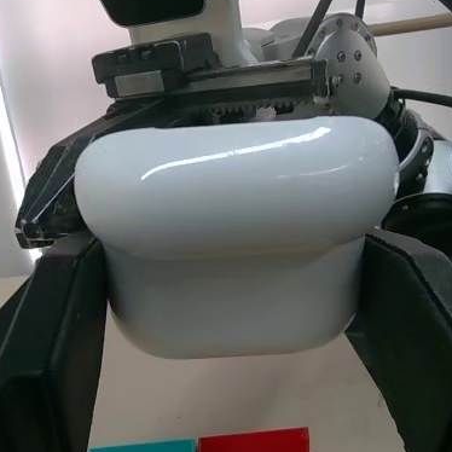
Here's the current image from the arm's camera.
The estimated width of the small glossy white rounded case at (230, 229) is 4.5 centimetres.
From the look of it, the small glossy white rounded case at (230, 229) is 7.7 centimetres from the camera.
